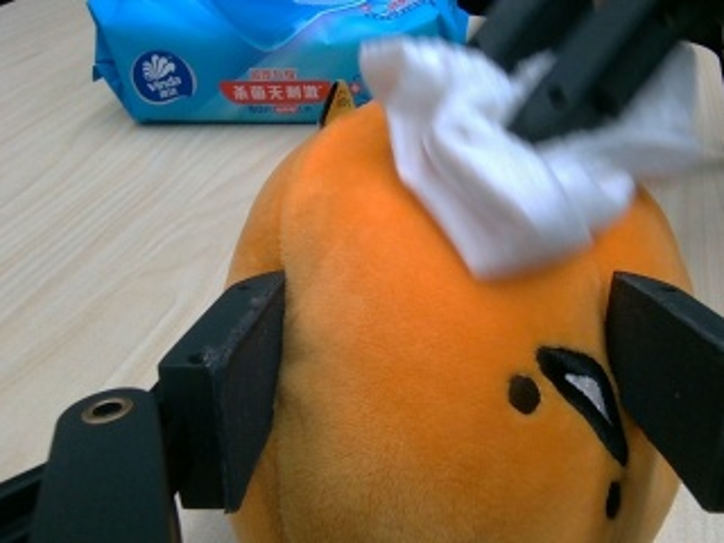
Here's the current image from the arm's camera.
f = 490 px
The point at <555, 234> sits 81 millimetres from the camera.
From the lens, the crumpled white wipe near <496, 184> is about 80 millimetres away.
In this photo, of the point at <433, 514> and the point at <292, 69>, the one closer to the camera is the point at <433, 514>.
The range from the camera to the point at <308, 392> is 81 millimetres.
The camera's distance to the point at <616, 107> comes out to 92 millimetres.
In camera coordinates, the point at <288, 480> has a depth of 81 millimetres.
